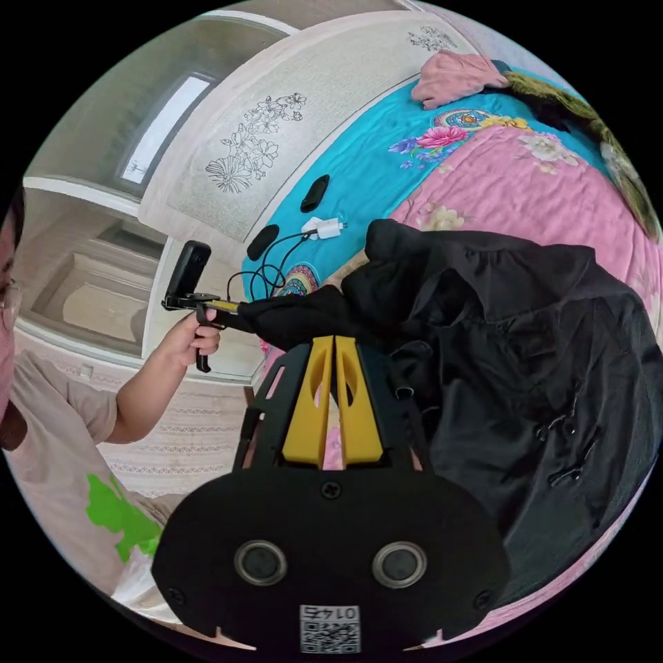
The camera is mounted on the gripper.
How much further away from here is pixel x=226, y=382 than pixel x=271, y=284?
a: 36.5 cm b: 61.2 cm c: 172.0 cm d: 102.6 cm
d
How much further away from here is pixel x=292, y=188 than pixel x=340, y=269?
a: 6.8 cm b: 15.9 cm c: 24.3 cm d: 10.4 cm
c
How much further away from here is pixel x=322, y=271 than pixel x=199, y=348?
a: 7.4 cm b: 15.9 cm
b
Tell me the distance between pixel x=292, y=188 and pixel x=199, y=348.
a: 70.7 cm b: 115.6 cm c: 43.2 cm d: 189.1 cm
a
How far apart, point to point, are pixel x=271, y=284 and pixel x=322, y=271?
a: 21.0 cm b: 10.2 cm
a
Looking at this photo, what's the depth of pixel x=421, y=337?
a: 23.3 cm b: 106.4 cm c: 38.7 cm d: 64.1 cm
a
